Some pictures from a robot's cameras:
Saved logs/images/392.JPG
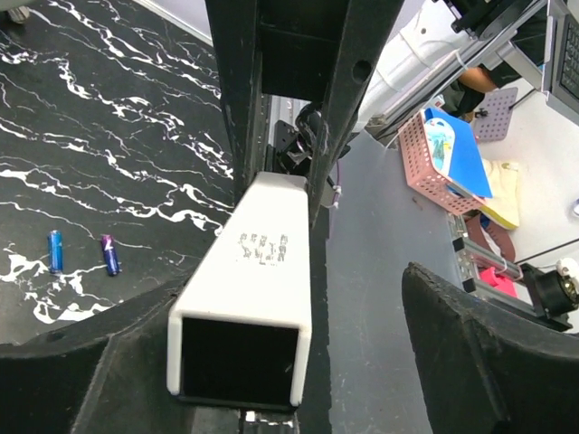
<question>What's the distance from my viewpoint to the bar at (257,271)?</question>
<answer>98 mm</answer>
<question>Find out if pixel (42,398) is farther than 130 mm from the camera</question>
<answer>No</answer>
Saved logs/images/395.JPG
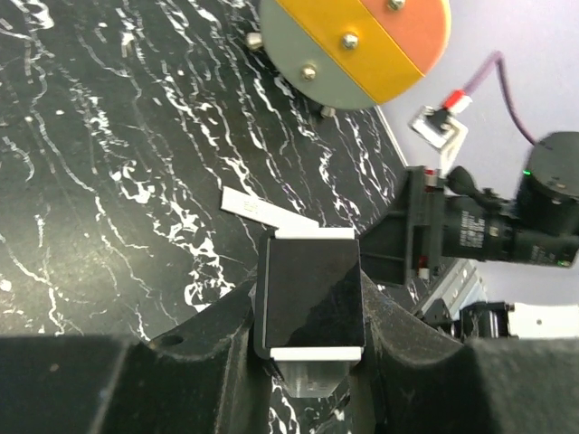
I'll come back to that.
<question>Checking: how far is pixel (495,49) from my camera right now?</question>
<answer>665 mm</answer>
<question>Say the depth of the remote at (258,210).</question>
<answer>484 mm</answer>
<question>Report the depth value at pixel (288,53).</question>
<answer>543 mm</answer>
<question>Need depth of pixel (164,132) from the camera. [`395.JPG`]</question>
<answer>437 mm</answer>
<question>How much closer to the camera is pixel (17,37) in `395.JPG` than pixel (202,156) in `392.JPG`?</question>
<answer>207 mm</answer>
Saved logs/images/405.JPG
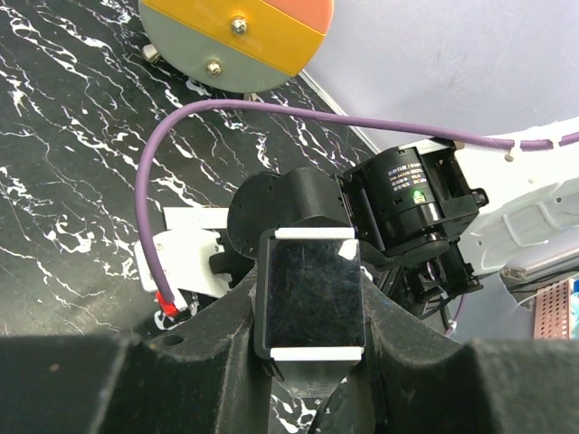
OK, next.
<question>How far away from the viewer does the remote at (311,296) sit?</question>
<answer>83 mm</answer>
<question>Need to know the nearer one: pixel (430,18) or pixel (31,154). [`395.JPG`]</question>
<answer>Pixel (31,154)</answer>
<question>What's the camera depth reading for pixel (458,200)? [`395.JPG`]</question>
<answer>326 mm</answer>
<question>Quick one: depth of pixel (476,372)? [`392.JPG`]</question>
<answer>79 mm</answer>
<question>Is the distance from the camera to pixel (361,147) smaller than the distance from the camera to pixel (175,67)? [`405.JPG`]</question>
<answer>No</answer>
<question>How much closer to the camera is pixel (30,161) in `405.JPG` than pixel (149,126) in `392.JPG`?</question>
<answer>128 mm</answer>
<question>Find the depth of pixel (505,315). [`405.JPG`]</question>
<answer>776 mm</answer>
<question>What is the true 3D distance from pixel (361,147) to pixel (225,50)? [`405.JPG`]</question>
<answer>341 mm</answer>
